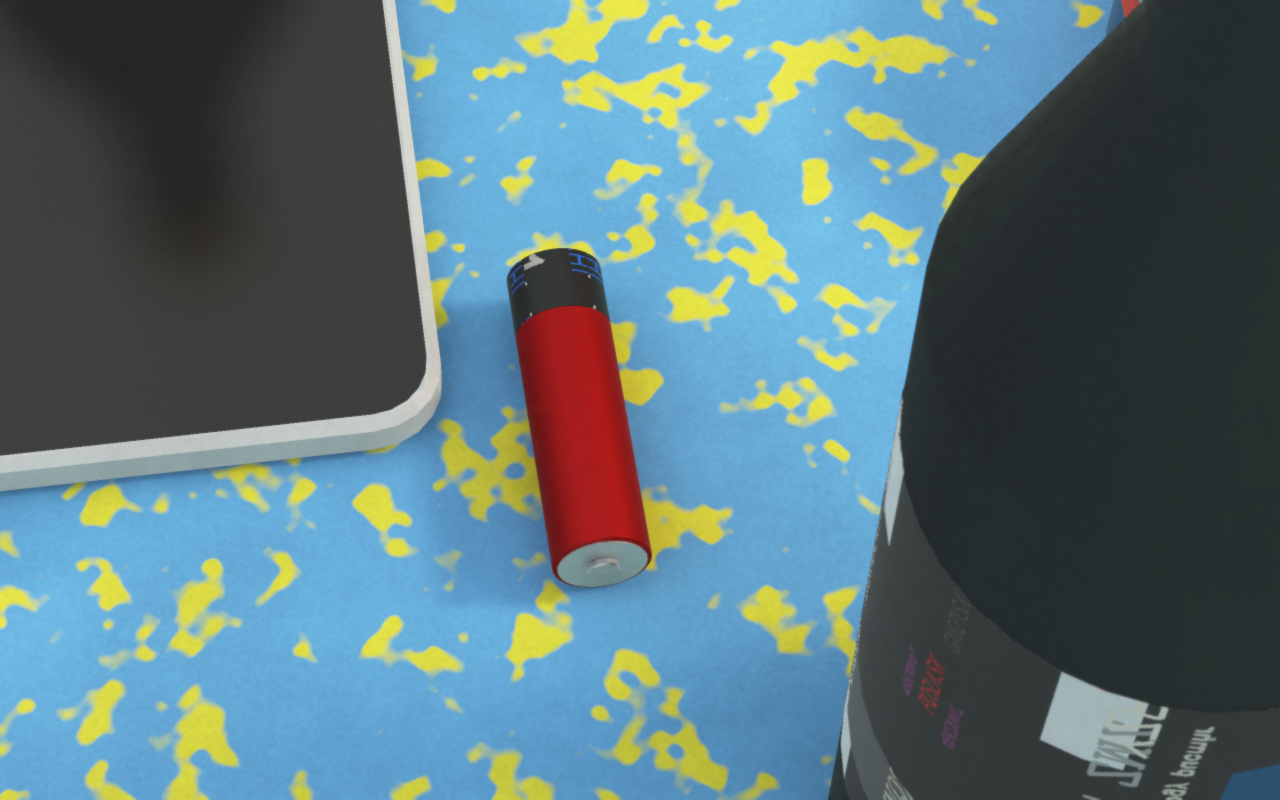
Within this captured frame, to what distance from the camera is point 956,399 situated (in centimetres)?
27.3

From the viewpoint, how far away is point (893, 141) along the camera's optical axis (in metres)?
0.462

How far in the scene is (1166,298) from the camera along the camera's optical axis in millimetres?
248

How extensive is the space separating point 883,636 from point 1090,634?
4.7 cm

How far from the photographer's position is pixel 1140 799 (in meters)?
0.303

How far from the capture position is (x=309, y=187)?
44.5 centimetres

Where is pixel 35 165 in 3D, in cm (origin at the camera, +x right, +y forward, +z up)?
(-9.2, 44.6, 3.6)

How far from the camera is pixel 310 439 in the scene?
424mm

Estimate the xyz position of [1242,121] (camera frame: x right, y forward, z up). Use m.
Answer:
(0.048, 0.233, 0.022)

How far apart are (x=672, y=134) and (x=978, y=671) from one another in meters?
0.181

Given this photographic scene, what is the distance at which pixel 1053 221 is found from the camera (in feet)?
0.845

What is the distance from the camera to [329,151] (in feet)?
1.472

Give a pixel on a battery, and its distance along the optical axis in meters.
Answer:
[578, 419], 0.418 meters

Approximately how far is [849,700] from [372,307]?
115 mm

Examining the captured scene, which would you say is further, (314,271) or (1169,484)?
(314,271)

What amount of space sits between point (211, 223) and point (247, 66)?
0.030m

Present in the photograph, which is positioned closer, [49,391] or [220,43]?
[49,391]

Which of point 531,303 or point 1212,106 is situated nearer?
point 1212,106
